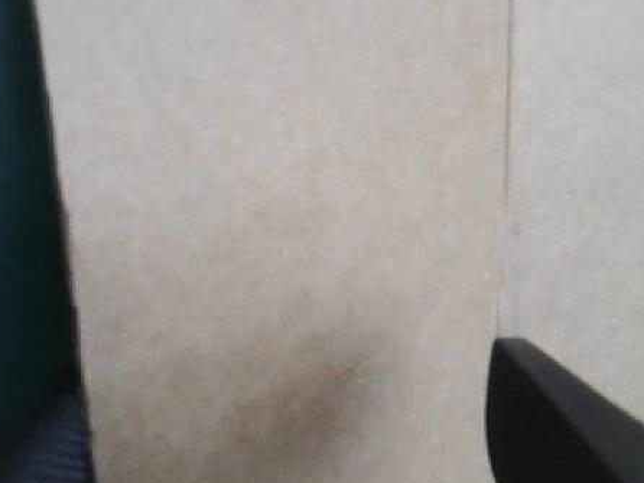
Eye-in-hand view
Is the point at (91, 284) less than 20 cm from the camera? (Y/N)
Y
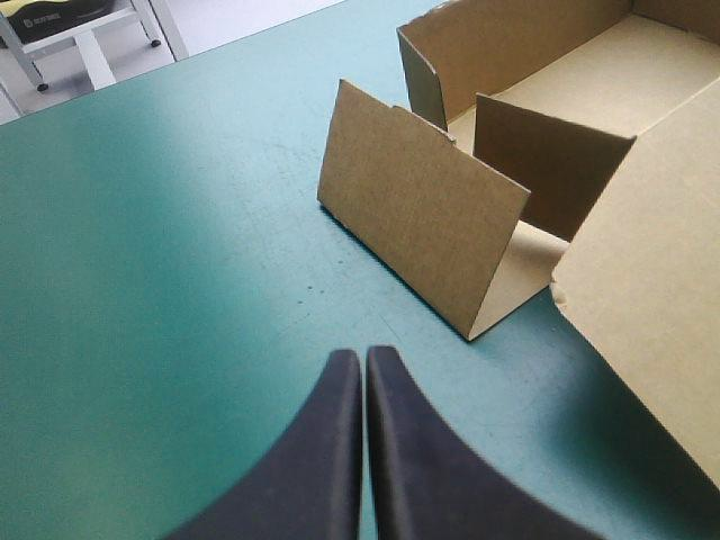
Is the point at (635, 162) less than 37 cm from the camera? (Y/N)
Y
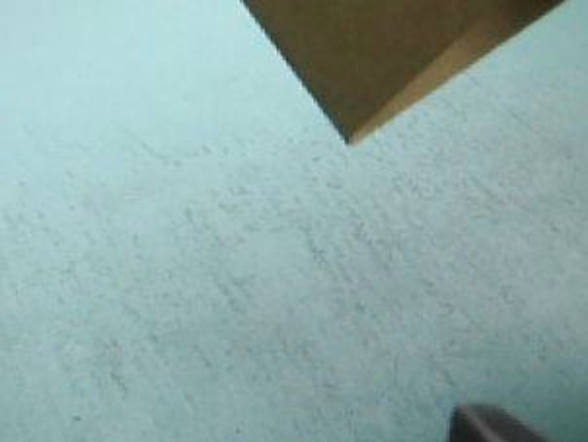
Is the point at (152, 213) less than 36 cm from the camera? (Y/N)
N
